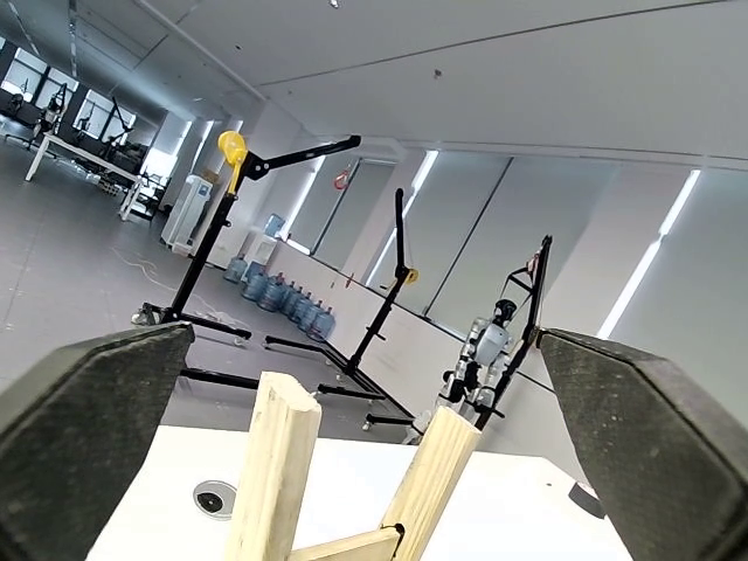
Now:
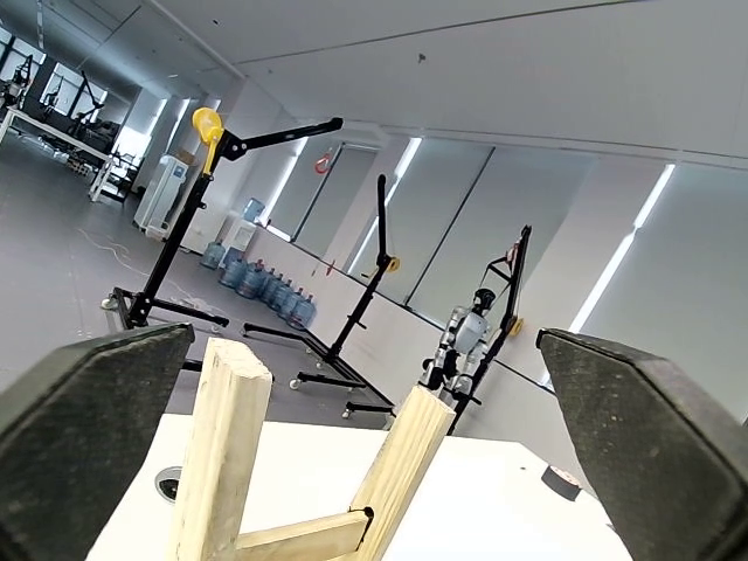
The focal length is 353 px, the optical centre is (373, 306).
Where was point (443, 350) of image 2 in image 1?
[464, 361]
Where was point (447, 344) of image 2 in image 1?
[467, 355]
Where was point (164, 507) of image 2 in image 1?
[205, 521]
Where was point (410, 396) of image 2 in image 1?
[437, 415]
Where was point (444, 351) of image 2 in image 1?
[465, 363]
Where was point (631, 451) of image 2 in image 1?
on the gripper
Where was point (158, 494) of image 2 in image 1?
[197, 508]
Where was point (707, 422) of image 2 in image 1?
on the gripper
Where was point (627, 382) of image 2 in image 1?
on the gripper
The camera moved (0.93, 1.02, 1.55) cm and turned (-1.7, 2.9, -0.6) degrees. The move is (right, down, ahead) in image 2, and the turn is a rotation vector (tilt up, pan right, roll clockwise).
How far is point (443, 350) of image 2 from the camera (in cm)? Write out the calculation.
Same point in image 1: (464, 361)
Lens distortion: small
With the camera's turn undone = (464, 361) rotated by (1.7, -2.9, 0.6) degrees = (444, 351)
Shift in x = 444 - 443 = 1 px, too small to triangulate
Depth by eye ~ 181.9 cm
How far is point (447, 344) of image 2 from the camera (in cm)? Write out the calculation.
Same point in image 1: (467, 355)
Lens distortion: small
With the camera's turn undone = (467, 355) rotated by (1.7, -2.9, 0.6) degrees = (447, 345)
Shift in y = 345 - 344 = 1 px, too small to triangulate
Depth by eye ~ 179.9 cm
